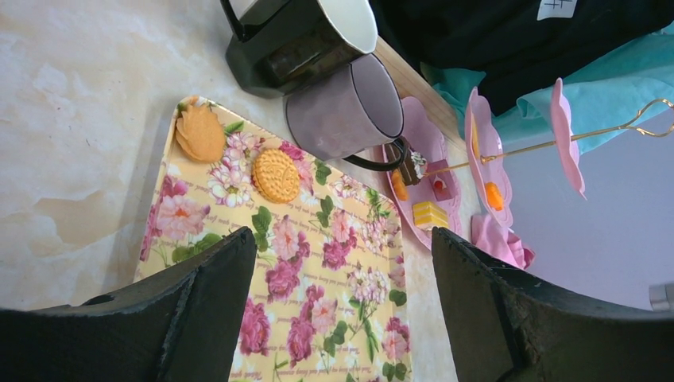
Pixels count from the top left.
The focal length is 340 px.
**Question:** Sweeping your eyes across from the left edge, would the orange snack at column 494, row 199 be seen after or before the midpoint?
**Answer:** after

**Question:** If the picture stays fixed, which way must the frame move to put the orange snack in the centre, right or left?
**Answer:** right

